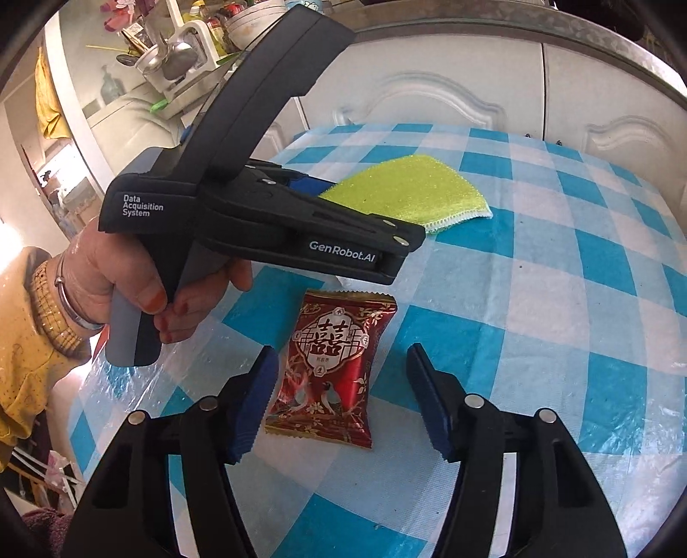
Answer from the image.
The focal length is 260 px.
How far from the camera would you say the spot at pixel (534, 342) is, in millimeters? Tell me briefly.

Looks like 113 mm.

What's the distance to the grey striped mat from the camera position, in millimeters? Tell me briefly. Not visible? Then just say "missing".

missing

